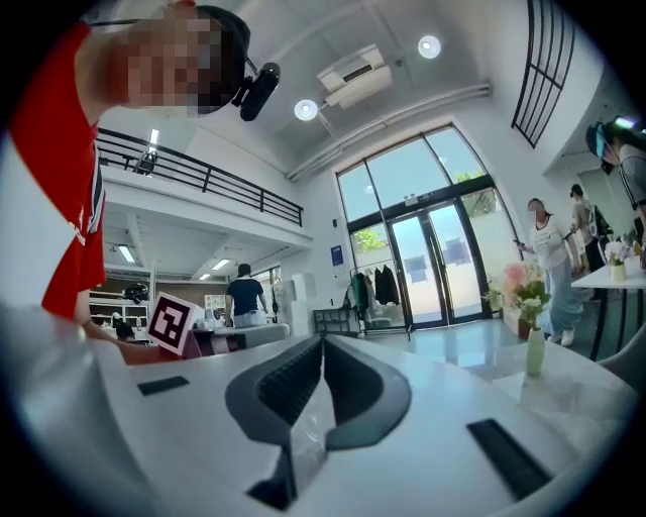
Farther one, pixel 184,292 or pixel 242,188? Pixel 184,292 is the farther one.
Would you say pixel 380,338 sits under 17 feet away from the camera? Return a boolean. true
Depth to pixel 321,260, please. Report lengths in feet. Approximately 12.2 feet.
